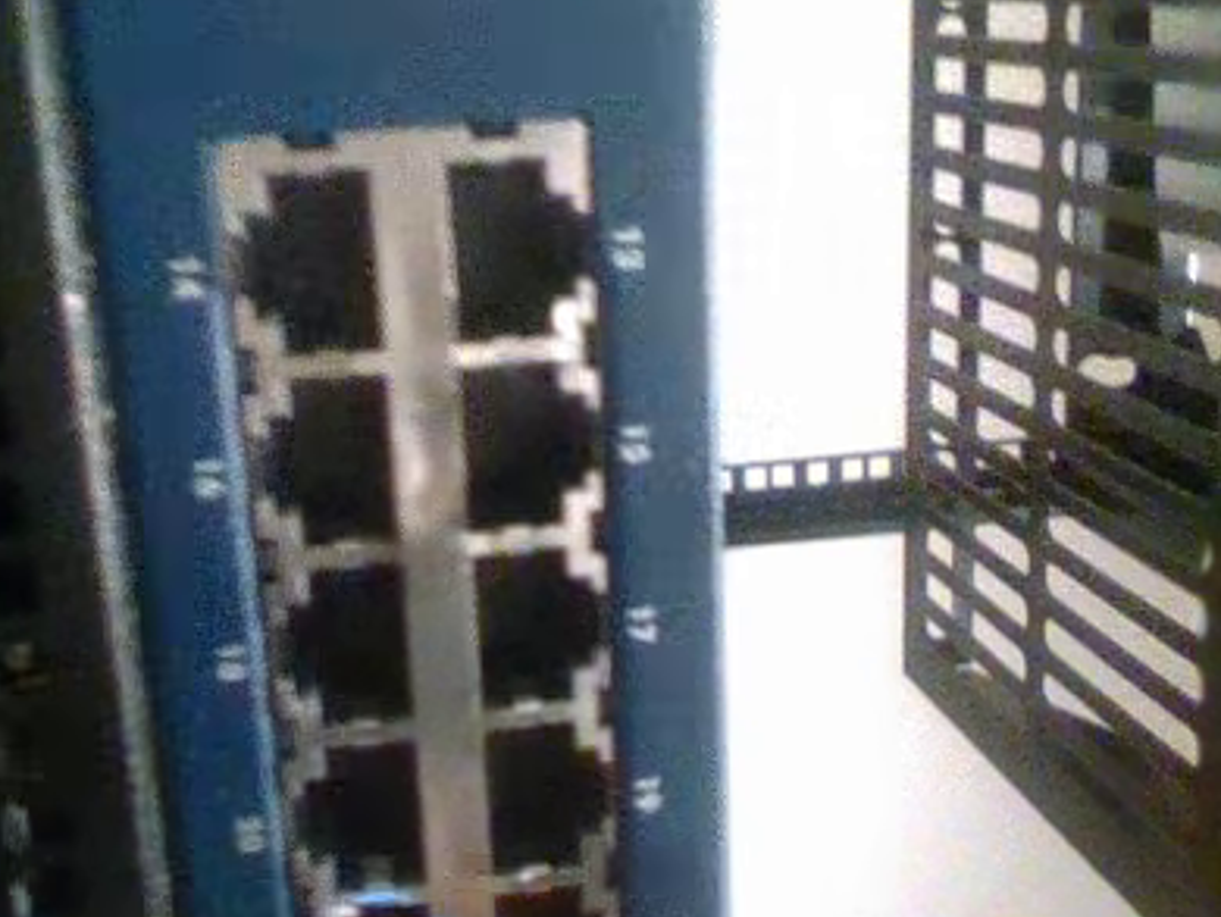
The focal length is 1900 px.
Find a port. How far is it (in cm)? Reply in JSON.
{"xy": [540, 614], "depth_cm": 14.6}
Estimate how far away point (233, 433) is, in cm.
13.7
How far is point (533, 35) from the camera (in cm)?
13.1
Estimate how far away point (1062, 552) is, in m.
0.498
